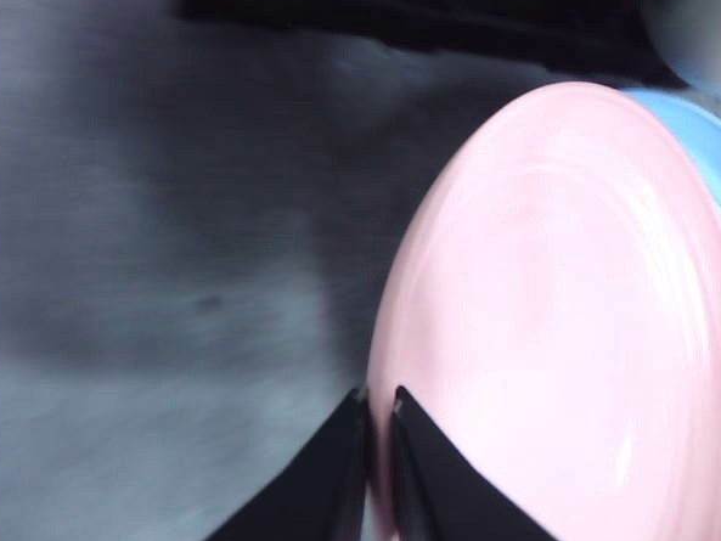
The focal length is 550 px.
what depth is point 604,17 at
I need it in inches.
8.6 inches

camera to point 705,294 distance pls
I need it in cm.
22.1 centimeters

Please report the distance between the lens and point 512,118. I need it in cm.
16.1 centimeters

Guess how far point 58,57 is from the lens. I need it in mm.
186 millimeters

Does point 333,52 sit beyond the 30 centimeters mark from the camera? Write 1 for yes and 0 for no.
0

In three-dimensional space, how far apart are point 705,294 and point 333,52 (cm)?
17.9 centimeters

